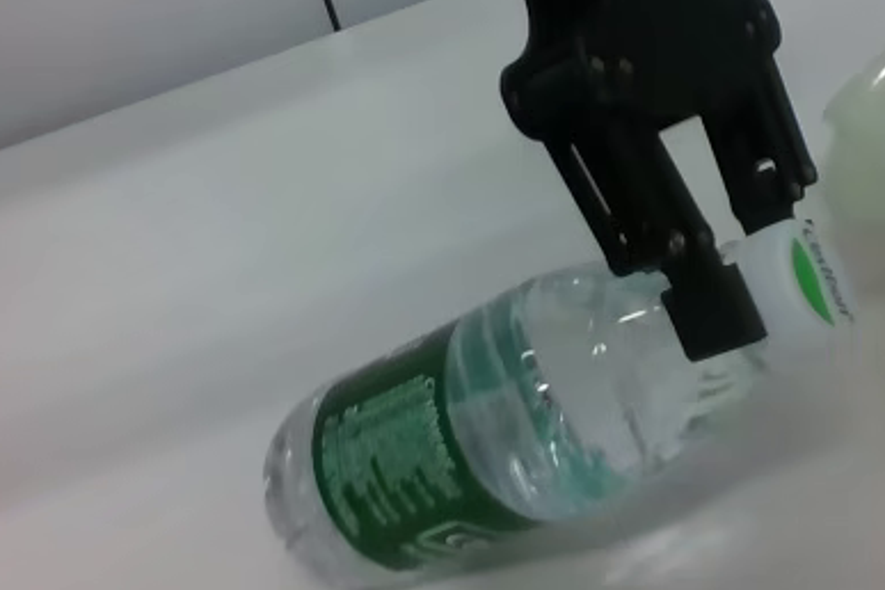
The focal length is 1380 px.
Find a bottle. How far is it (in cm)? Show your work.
Location: (495, 431)
Opposite edges: (504, 296), (610, 499)
Size in the image = √((610 - 504)² + (499 - 296)²) = 229 px
True size ≈ 5.7 cm
Depth = focal length × true size / size in the image = 1380 × 5.7 / 229 = 34.3 cm
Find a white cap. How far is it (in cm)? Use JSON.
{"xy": [794, 273], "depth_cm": 33.3}
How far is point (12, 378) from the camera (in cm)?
57.9
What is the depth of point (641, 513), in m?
0.414
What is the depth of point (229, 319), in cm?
57.8
